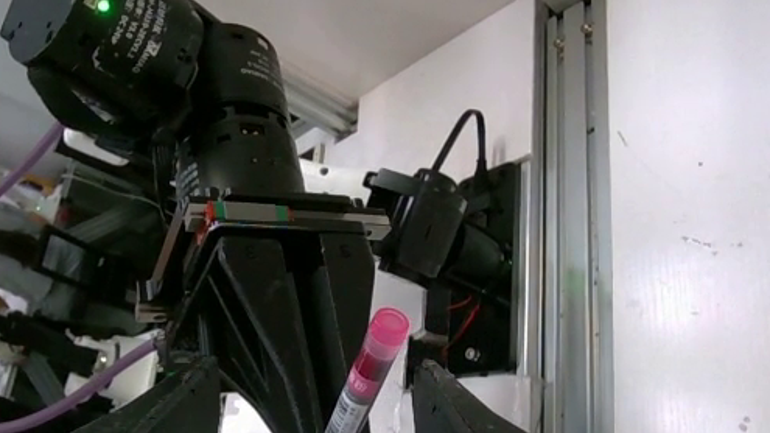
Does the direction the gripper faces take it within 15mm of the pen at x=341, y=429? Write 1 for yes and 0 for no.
0

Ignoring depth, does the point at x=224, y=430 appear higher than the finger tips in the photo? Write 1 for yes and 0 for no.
0

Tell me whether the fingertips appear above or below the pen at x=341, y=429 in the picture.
above

